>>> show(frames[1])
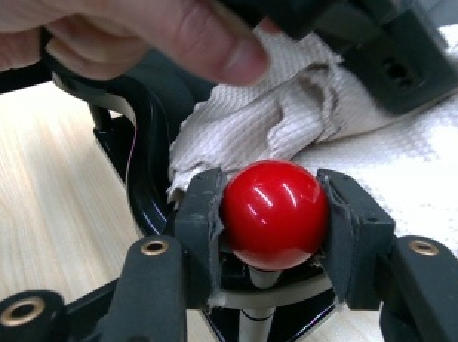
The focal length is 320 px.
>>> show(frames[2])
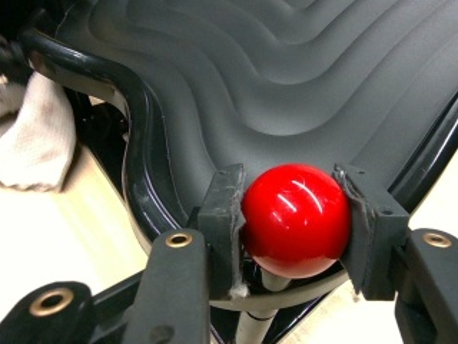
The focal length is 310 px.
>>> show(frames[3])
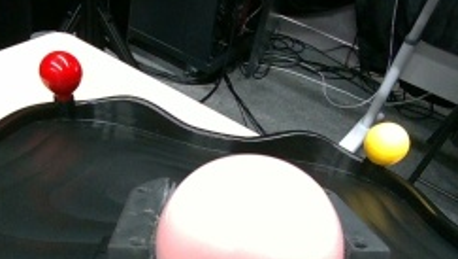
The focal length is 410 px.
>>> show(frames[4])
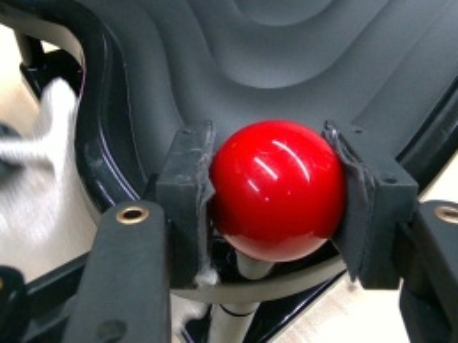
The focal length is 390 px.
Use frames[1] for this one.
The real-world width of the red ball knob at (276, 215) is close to 2.6 cm.
